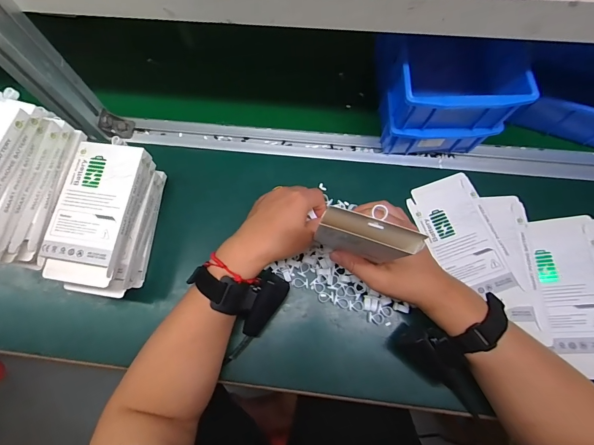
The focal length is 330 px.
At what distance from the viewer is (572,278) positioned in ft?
1.322

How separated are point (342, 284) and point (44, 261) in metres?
0.330

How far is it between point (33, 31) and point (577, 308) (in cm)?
65.9

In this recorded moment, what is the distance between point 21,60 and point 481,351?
546 mm

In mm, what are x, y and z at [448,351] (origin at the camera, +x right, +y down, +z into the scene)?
(154, 132, 353)

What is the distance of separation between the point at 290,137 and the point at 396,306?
26.8cm

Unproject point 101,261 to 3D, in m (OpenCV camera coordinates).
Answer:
(-0.197, 0.039, 0.323)

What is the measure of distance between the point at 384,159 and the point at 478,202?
0.129 meters

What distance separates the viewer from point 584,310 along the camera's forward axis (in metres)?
0.394

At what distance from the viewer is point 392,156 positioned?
1.554 ft

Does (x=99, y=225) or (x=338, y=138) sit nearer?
(x=99, y=225)

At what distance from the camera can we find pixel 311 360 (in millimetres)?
398

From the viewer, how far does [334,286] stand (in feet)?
1.347

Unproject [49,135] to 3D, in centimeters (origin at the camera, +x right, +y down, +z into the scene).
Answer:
(-24.8, -8.7, 31.8)

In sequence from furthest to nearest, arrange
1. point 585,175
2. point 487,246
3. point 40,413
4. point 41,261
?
1. point 40,413
2. point 585,175
3. point 487,246
4. point 41,261

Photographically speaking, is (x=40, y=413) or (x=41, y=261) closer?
(x=41, y=261)

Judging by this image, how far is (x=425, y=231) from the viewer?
0.437m

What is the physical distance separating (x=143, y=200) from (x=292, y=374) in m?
0.269

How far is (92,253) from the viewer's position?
0.325m

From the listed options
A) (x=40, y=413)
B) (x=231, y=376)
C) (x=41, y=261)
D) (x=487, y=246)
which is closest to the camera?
(x=41, y=261)

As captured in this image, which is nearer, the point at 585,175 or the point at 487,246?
the point at 487,246

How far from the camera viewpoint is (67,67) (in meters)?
0.377

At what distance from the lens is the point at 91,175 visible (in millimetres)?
349
